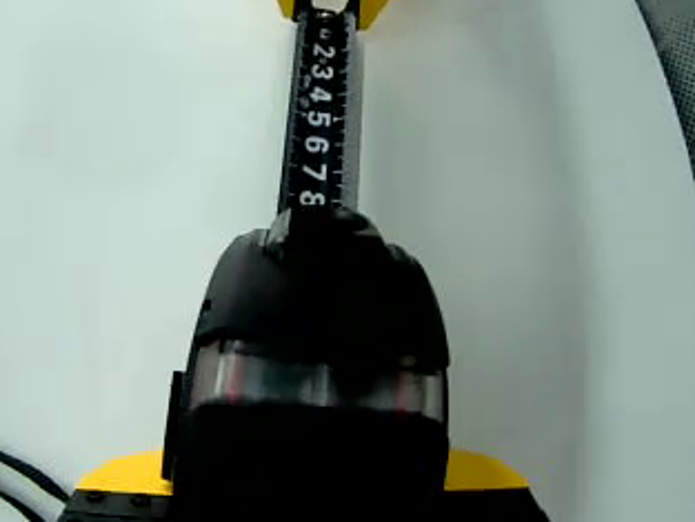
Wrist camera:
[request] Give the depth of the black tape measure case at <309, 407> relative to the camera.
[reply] 0.064 m.
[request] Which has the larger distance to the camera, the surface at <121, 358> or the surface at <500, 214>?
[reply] The surface at <500, 214>.
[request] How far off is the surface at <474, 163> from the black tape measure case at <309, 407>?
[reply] 0.131 m.
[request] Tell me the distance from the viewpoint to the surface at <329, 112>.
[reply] 0.154 m.
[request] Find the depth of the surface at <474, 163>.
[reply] 0.170 m.
